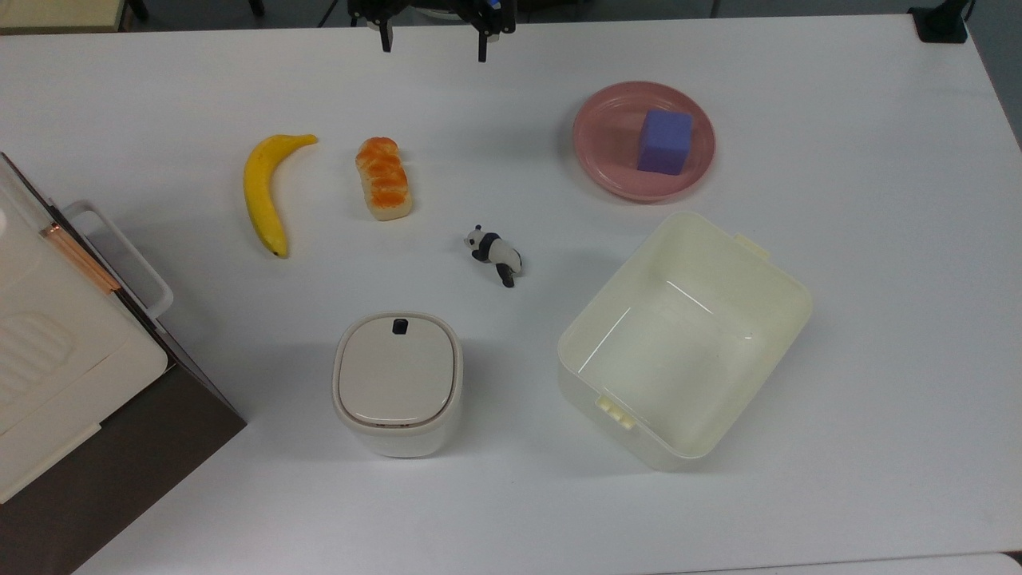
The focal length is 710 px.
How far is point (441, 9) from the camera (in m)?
0.632
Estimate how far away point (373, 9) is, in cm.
64.3
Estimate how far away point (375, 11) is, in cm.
64.0
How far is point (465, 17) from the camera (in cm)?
62.9
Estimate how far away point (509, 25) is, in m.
0.641
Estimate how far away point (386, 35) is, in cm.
66.7
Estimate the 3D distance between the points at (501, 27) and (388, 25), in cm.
11.0
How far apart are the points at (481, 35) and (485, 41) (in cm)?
1.3
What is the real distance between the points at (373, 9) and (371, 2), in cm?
0.7
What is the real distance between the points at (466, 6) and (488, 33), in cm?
3.7
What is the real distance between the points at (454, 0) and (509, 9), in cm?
5.0
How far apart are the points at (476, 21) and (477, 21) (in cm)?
0.1
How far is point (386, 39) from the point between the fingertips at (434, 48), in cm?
4.9
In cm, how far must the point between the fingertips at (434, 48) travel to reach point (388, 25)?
5.0
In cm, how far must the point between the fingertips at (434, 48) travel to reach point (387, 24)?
5.1
